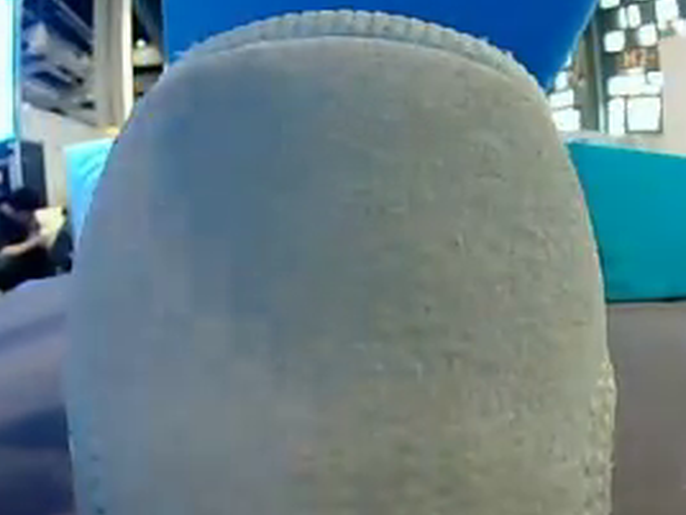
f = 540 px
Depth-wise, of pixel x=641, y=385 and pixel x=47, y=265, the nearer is pixel x=641, y=385.
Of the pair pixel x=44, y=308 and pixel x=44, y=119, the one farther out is pixel x=44, y=119.
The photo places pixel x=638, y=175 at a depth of 41.8cm.
